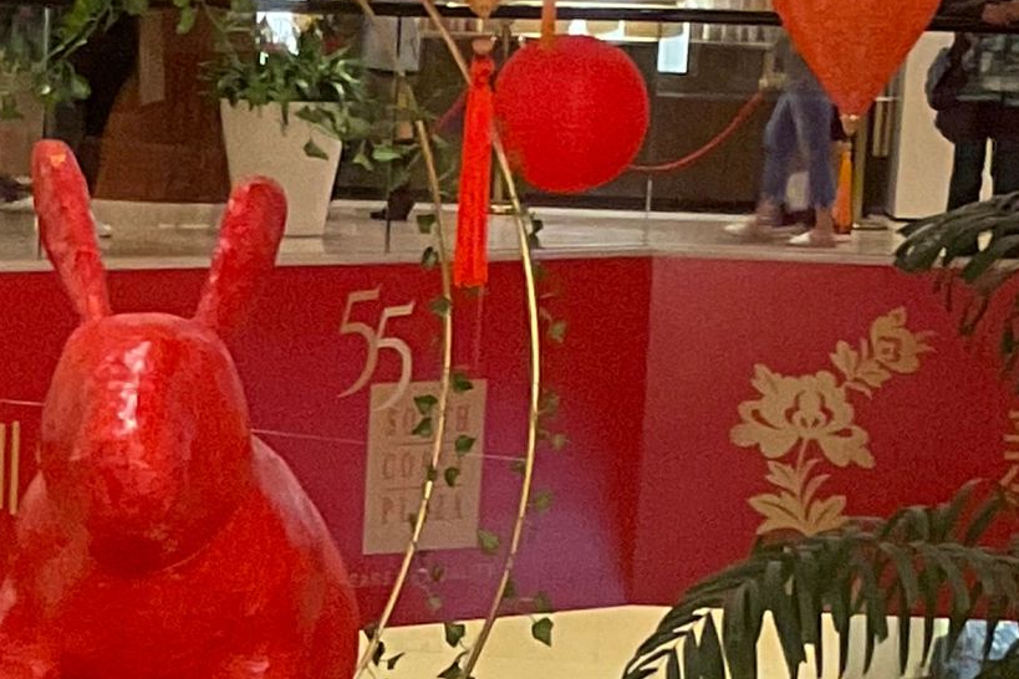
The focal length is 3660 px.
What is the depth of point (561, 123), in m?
6.785
